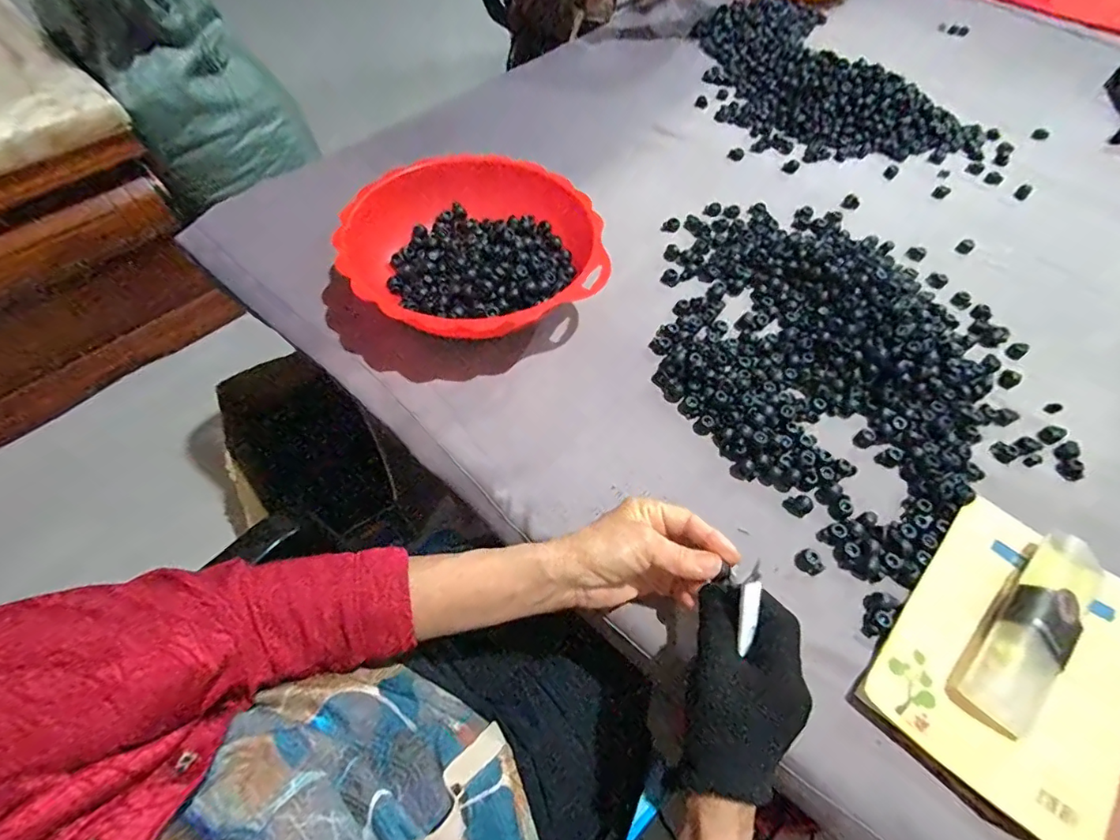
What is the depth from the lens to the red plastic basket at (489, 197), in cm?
52.0
